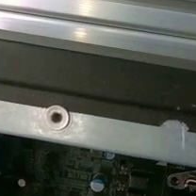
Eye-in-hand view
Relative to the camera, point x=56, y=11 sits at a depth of twenty-six centimetres.
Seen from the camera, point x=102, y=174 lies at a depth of twenty-four centimetres.
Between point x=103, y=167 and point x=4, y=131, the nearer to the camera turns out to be point x=4, y=131.
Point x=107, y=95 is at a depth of seven centimetres.
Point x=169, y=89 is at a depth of seven centimetres.
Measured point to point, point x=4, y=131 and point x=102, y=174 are sixteen centimetres apart.
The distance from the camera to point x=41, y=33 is twenty-six centimetres.
